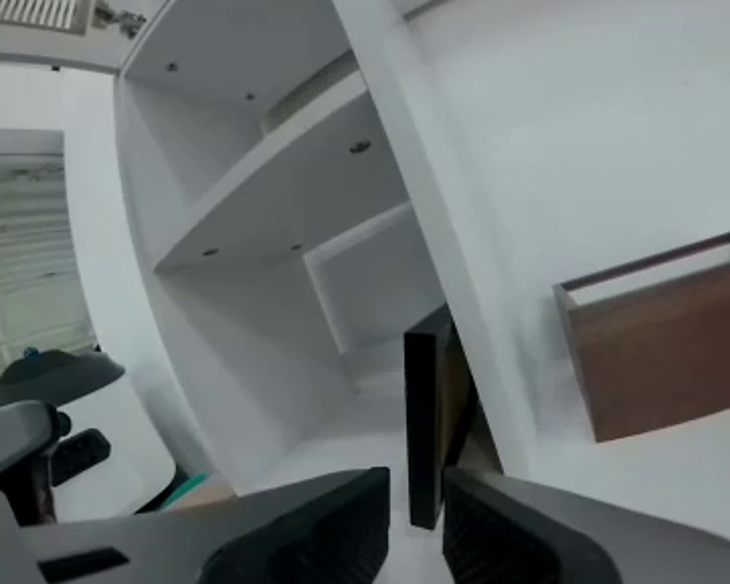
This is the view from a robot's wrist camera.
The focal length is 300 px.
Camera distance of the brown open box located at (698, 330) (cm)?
The depth of the brown open box located at (698, 330) is 11.7 cm.
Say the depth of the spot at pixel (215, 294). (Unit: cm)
Measured from the camera, the spot at pixel (215, 294) is 32.3 cm away.
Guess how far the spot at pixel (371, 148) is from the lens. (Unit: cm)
Measured from the camera, the spot at pixel (371, 148) is 20.9 cm away.
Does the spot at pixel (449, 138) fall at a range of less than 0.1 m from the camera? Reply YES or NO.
NO
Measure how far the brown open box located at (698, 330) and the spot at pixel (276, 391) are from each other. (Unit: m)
The Euclidean distance from the brown open box located at (698, 330) to the spot at pixel (276, 391) measures 0.392 m.
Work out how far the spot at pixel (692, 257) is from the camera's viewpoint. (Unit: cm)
The camera sees the spot at pixel (692, 257) at a depth of 19.4 cm.
